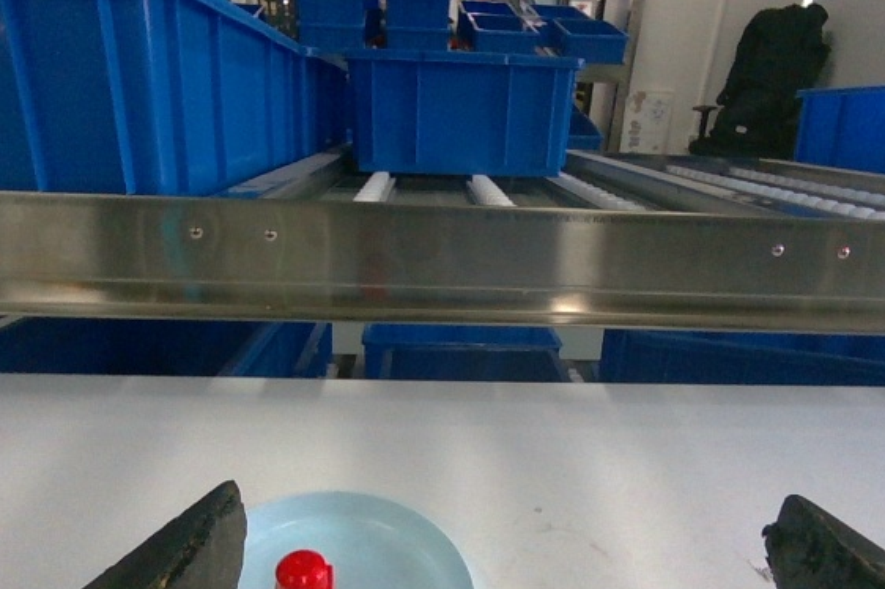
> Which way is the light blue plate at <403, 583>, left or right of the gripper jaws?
The answer is left.
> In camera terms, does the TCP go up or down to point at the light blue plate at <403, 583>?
The answer is down.
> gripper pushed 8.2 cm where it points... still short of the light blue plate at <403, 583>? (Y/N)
Y
